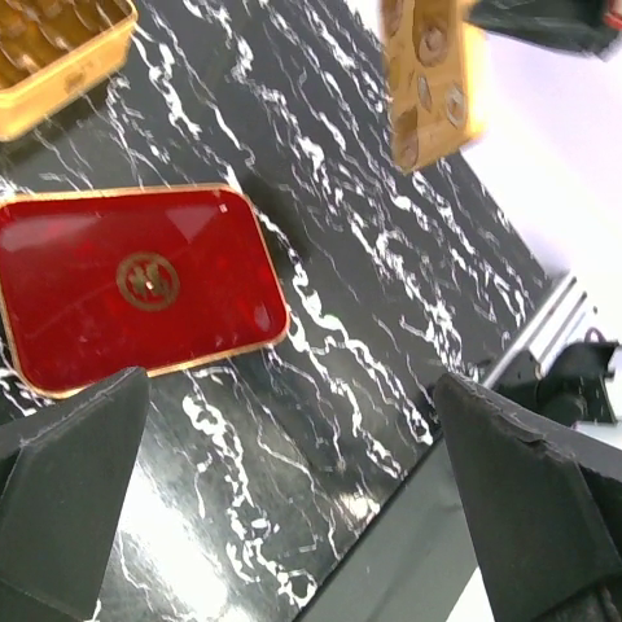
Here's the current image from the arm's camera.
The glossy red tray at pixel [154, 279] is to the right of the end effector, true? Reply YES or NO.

NO.

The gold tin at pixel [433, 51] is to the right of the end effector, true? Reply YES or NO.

YES.

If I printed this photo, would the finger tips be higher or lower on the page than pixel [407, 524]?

Higher.

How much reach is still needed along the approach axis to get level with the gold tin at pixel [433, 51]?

29.2 centimetres.

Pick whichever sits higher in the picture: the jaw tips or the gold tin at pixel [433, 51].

The gold tin at pixel [433, 51].

